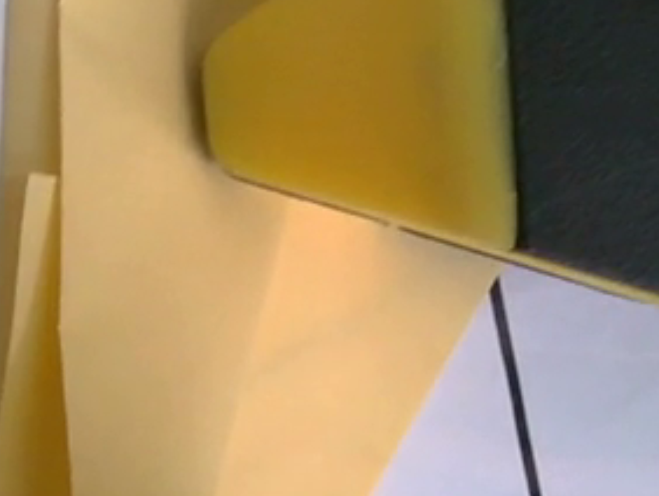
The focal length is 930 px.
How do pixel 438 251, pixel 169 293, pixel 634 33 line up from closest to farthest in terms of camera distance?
pixel 634 33 < pixel 169 293 < pixel 438 251

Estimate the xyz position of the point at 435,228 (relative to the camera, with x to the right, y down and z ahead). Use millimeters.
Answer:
(10, -2, 89)

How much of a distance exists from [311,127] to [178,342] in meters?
0.031

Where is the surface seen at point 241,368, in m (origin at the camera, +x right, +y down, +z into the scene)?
(-0.011, 0.015, 0.117)

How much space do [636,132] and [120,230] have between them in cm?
5.5

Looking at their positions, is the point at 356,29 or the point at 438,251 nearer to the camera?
the point at 356,29

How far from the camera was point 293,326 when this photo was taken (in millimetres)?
125

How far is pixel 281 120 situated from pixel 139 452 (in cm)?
4.1

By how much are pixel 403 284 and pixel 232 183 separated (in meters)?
0.039

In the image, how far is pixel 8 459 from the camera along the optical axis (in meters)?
0.093

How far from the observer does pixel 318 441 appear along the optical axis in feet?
0.420

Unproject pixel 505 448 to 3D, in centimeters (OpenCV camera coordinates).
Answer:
(3.2, 3.6, 16.4)

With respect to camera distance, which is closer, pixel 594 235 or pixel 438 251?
pixel 594 235

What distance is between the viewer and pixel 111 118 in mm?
103

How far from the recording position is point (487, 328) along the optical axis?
160 millimetres

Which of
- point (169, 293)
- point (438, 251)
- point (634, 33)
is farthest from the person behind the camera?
point (438, 251)

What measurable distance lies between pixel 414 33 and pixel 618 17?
18 millimetres

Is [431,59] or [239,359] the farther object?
[239,359]

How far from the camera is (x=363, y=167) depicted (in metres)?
0.093

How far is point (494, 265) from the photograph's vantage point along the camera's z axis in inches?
6.35

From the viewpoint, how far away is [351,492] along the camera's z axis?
0.435ft

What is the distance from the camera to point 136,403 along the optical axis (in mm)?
104
